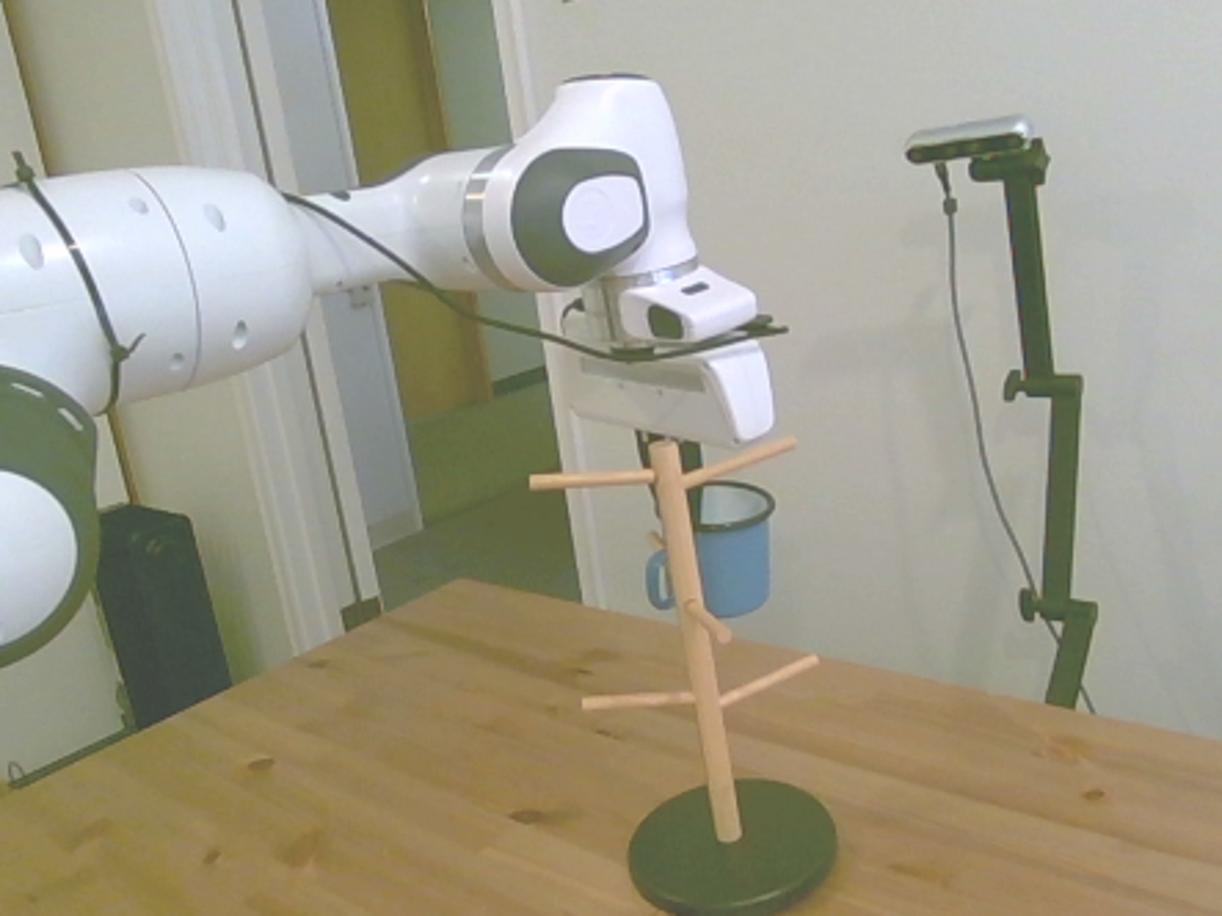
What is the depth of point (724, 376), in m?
0.723
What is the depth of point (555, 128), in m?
0.685
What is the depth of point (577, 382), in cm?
86.4
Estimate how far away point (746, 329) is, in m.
0.747
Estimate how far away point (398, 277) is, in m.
0.739
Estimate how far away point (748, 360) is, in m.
0.735
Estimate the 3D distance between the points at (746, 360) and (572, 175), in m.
0.171
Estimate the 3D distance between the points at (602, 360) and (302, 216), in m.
0.258
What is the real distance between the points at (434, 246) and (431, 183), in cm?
4.1
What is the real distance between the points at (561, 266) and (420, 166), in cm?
13.8
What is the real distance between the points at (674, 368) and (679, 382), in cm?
1.0
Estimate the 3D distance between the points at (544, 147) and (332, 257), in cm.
14.9
